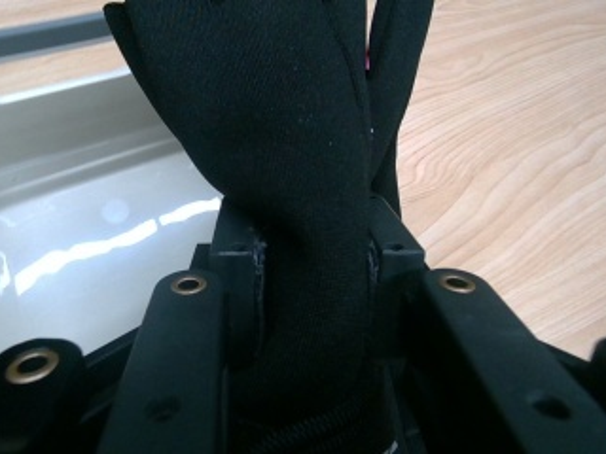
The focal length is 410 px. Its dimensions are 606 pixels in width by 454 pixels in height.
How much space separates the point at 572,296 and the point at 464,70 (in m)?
0.20

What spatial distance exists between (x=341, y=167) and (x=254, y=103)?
0.073 feet

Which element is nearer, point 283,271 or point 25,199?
point 283,271

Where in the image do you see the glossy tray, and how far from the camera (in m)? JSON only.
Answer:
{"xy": [59, 218], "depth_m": 0.226}

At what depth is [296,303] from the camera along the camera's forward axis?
3.55 inches

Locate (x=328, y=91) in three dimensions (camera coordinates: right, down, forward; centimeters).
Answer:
(0.5, -2.7, 8.3)

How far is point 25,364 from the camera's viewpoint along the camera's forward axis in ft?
0.19

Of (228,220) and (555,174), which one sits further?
(555,174)

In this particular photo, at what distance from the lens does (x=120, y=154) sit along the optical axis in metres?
0.25

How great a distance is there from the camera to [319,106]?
83 mm

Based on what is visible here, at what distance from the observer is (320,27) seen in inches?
3.14

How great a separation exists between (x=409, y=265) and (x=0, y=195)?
238 millimetres

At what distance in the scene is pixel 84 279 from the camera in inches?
8.57

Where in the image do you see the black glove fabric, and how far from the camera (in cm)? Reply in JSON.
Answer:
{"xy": [286, 123], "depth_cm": 8.3}

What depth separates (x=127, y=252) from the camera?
22.9 cm

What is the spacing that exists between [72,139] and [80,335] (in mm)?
112

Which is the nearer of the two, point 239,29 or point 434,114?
point 239,29

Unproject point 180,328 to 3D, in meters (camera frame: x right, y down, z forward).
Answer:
(-0.019, 0.016, 0.063)

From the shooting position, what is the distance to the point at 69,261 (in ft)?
0.72
